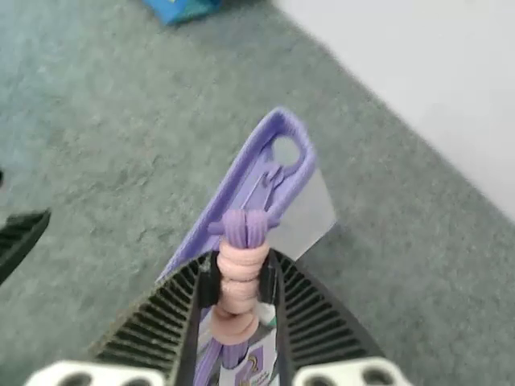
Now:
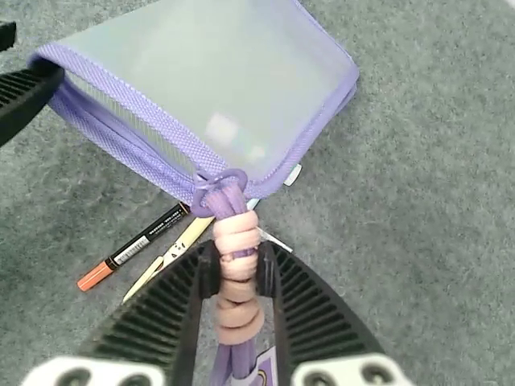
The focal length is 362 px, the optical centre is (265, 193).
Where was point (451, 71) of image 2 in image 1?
[466, 272]
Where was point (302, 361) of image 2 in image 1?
on the gripper
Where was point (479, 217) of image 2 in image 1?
out of view
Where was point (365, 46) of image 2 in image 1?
[390, 242]
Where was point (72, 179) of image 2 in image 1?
hidden
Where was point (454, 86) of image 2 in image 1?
[469, 285]
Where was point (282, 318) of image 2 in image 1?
on the gripper
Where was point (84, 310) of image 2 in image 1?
out of view
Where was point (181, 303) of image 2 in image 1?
on the gripper
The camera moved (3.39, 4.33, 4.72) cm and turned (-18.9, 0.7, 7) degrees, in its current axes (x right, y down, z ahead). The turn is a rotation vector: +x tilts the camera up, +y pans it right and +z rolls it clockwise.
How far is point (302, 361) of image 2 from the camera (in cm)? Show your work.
Same point in image 1: it moves with the camera, so can't triangulate
Estimated depth ≈ 8.0 cm
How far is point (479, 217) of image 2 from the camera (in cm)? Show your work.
Same point in image 1: out of view, so can't triangulate
Estimated depth ≈ 33.4 cm
